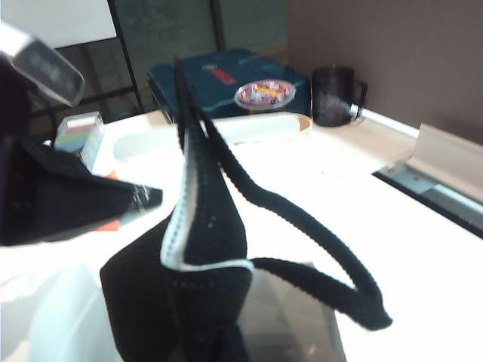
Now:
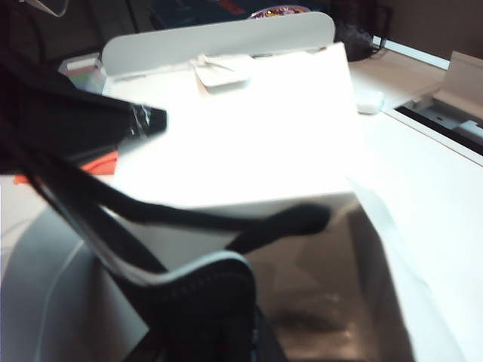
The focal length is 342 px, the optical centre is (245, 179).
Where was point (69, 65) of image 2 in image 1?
[69, 122]
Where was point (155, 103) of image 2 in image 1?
[153, 184]
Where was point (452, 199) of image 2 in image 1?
[423, 262]
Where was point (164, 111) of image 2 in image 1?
[161, 190]
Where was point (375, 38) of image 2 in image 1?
[353, 106]
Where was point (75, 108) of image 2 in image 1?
[85, 191]
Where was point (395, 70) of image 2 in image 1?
[371, 137]
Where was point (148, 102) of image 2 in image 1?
[148, 183]
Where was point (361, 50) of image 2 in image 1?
[341, 118]
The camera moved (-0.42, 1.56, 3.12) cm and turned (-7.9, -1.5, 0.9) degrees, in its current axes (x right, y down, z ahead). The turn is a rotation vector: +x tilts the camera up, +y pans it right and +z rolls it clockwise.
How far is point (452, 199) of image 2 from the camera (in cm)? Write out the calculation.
Match in image 1: (423, 262)
Lens distortion: small
Without the rotation = (423, 262) rotated by (7.9, 1.5, -0.9) degrees = (431, 211)
Shift in x = 431 - 452 = -21 px
Pixels from centre = 431 - 245 = 186 px
Depth = (focal length * move right - pixels from centre * move ahead) / shift = (342 * (-0.42) - 186 * 3.12) / (-21) = (-143.64 - 580.32) / (-21) = -723.96 / (-21) = 34.5 cm
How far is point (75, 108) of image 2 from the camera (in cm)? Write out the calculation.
Match in image 1: (85, 191)
Lens distortion: small
Without the rotation = (85, 191) rotated by (7.9, 1.5, -0.9) degrees = (95, 146)
Shift in y = 146 - 108 = 38 px
Pixels from centre = 146 - 179 = -33 px
Depth = (focal length * move down - pixels from centre * move ahead) / shift = (342 * 1.56 - (-33) * 3.12) / 38 = (533.52 - (-102.96)) / 38 = 636.48 / 38 = 16.7 cm
